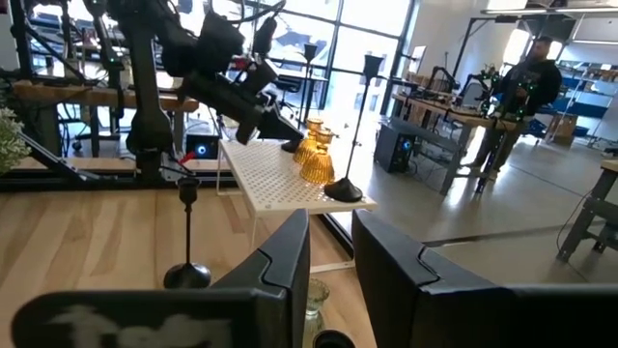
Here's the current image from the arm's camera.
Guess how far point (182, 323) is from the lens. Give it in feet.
0.1 ft.
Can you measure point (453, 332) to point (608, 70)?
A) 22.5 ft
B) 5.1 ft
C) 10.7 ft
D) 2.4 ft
A) 22.5 ft
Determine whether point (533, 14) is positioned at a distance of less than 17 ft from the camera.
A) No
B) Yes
B) Yes
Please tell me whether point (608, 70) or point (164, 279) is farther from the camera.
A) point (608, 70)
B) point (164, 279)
A) point (608, 70)
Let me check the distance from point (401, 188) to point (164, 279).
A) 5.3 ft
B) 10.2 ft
B) 10.2 ft
